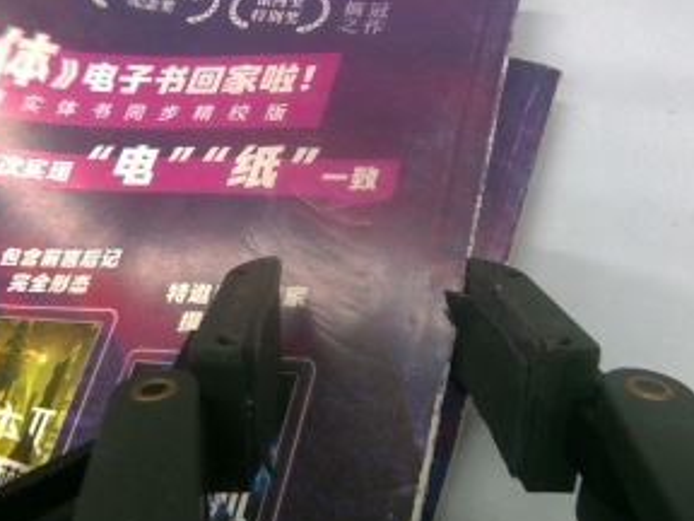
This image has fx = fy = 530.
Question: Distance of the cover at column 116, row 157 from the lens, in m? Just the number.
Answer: 0.122

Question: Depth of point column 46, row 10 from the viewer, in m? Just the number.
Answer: 0.152

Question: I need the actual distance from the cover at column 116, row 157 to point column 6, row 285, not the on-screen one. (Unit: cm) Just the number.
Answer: 3.8

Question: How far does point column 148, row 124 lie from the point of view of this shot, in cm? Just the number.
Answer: 12.7

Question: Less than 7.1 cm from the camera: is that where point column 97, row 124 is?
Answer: no

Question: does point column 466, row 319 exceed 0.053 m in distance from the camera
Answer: yes

